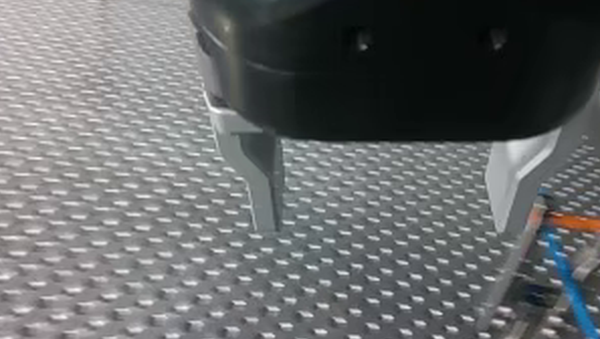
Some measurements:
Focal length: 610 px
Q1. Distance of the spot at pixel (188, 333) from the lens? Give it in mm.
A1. 339 mm

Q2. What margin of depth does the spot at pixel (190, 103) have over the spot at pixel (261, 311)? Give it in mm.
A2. 176 mm

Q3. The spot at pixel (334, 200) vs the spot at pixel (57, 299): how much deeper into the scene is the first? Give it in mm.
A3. 106 mm

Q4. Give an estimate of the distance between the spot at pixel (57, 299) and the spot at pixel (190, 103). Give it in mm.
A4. 232 mm

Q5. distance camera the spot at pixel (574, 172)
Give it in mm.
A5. 536 mm

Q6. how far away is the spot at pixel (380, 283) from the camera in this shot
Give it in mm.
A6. 389 mm

